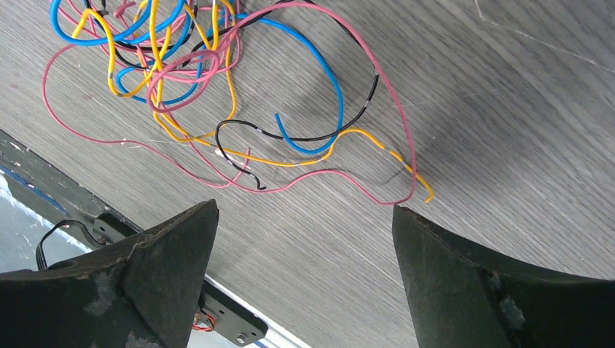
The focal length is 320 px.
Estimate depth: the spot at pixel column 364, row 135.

around 6.1 inches

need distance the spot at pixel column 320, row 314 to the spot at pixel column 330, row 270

around 2.6 inches

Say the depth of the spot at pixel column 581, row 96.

around 4.5 inches

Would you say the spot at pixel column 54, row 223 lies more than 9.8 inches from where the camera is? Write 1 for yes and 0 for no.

1

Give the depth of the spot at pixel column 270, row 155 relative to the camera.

around 7.3 inches

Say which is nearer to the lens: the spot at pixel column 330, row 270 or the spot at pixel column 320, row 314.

the spot at pixel column 330, row 270

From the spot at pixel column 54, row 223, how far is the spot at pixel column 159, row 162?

around 8.7 inches

